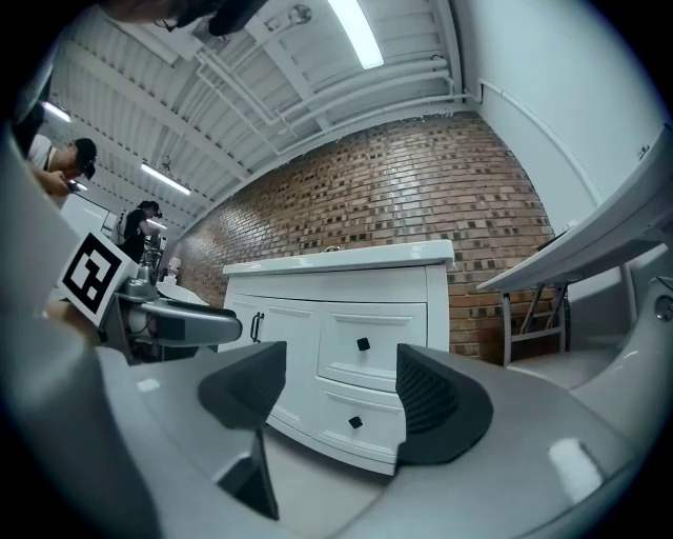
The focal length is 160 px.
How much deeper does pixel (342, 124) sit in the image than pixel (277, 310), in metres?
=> 0.83 m.
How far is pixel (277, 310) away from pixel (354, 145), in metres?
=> 1.62 m.
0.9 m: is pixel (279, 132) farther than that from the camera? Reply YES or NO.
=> YES.
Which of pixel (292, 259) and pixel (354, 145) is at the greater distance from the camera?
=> Pixel (354, 145).
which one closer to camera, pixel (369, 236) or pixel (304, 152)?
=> Pixel (369, 236).
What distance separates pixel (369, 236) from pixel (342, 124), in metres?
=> 1.42 m.
